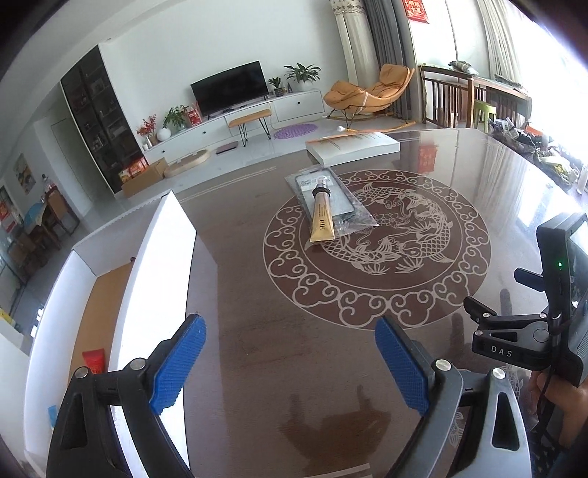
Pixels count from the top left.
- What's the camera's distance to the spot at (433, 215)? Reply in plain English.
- The camera is 30.6 centimeters from the spot at (433, 215).
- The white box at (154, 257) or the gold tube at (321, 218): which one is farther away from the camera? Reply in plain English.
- the gold tube
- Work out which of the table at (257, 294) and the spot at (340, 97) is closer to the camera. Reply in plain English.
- The table at (257, 294) is nearer.
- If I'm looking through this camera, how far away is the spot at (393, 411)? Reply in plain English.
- About 15.4 centimeters.
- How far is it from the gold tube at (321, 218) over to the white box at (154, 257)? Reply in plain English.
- I get 23.6 centimeters.
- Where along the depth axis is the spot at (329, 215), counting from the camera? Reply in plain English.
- Roughly 32.6 centimeters from the viewpoint.
